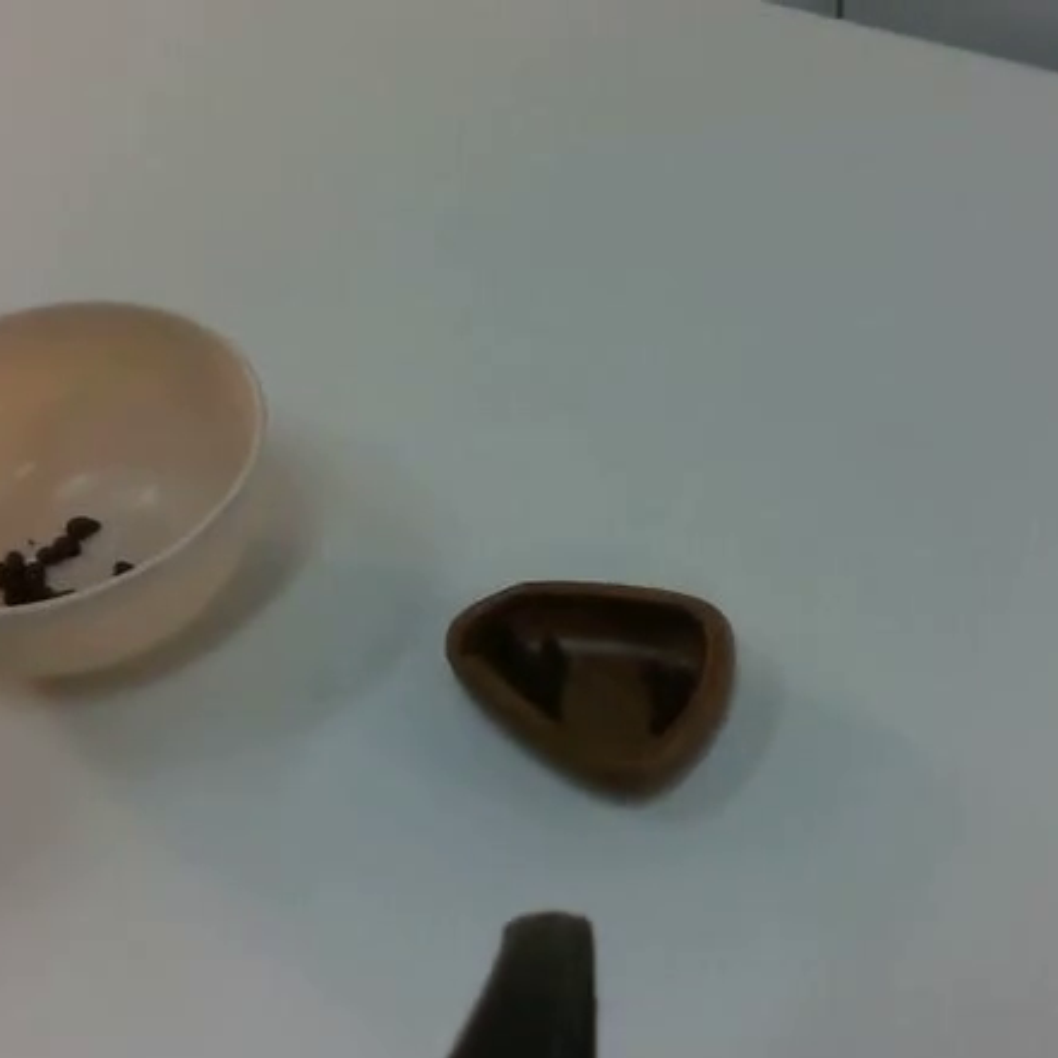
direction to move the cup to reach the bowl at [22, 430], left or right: left
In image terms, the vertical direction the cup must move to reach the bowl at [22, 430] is up.
